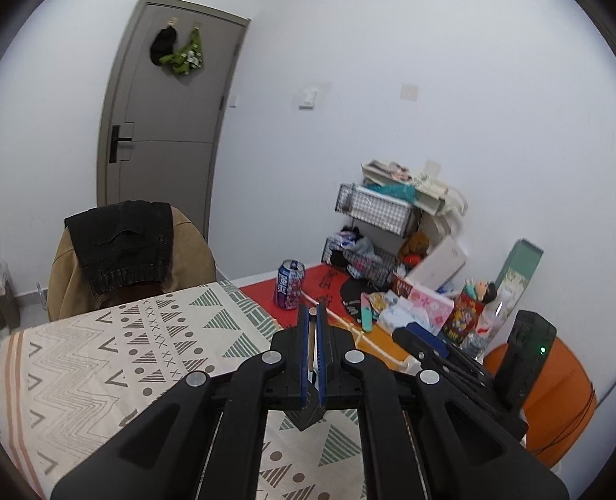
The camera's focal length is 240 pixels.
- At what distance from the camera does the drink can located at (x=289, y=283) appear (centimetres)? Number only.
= 55.0
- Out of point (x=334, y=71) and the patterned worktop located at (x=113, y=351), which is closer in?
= patterned worktop located at (x=113, y=351)
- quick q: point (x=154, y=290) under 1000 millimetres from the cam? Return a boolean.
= true
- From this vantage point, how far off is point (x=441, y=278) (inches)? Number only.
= 26.9
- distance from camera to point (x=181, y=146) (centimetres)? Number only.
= 139.2
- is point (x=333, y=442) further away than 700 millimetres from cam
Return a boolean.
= false
